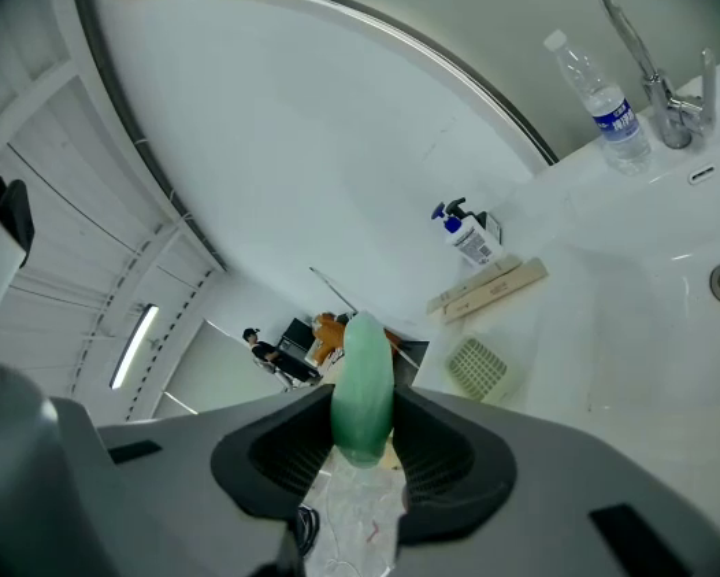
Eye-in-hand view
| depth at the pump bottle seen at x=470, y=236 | 36cm |
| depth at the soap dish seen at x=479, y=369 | 26cm |
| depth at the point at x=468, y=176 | 38cm |
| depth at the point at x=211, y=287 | 354cm |
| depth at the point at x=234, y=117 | 52cm |
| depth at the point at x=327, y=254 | 108cm |
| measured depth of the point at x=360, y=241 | 83cm |
